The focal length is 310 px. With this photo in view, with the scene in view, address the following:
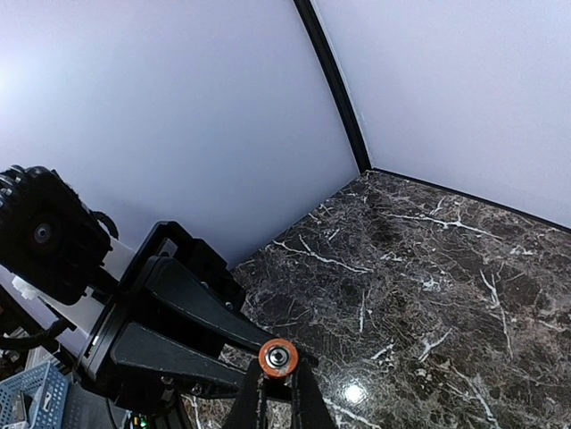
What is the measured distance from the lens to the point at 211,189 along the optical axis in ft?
2.324

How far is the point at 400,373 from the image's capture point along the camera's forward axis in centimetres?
36.8

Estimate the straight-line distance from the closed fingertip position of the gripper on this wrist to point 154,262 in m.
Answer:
0.081

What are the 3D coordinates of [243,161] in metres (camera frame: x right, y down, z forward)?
(-0.082, -0.130, 0.727)

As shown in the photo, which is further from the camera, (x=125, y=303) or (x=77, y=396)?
(x=77, y=396)

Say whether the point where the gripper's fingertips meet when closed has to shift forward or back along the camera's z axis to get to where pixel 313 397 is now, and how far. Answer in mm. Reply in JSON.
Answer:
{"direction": "back", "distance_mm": 25}

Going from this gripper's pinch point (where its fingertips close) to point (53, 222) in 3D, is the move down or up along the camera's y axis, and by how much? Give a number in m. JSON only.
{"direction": "up", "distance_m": 0.049}

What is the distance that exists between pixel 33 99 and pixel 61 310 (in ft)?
1.925

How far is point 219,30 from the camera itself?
0.607 metres

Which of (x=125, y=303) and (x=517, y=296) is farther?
(x=517, y=296)

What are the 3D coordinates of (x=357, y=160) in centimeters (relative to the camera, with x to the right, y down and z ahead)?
(24.4, -16.7, 89.9)

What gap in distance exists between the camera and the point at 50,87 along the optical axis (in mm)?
466

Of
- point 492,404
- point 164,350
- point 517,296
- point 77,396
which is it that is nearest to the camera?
point 164,350

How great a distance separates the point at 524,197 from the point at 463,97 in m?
0.236

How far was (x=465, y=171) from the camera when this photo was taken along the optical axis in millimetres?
589

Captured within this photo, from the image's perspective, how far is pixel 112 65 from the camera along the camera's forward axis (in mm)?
520

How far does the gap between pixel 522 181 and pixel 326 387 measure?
0.524 meters

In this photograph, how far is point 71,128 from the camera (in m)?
0.515

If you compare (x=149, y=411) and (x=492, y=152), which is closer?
(x=149, y=411)

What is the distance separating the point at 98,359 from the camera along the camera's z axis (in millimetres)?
111

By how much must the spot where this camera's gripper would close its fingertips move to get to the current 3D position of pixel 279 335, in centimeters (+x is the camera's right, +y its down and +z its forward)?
(0.4, 16.1, 42.2)

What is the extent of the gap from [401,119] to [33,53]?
33.15 inches

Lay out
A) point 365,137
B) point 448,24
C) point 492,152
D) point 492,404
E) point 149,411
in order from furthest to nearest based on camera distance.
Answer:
point 365,137, point 492,152, point 448,24, point 492,404, point 149,411

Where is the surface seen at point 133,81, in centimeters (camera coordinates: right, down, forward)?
(-30.1, -28.0, 55.2)

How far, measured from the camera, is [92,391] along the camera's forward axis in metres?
0.112

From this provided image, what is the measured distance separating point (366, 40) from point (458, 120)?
0.278 meters

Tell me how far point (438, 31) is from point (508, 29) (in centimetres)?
14.4
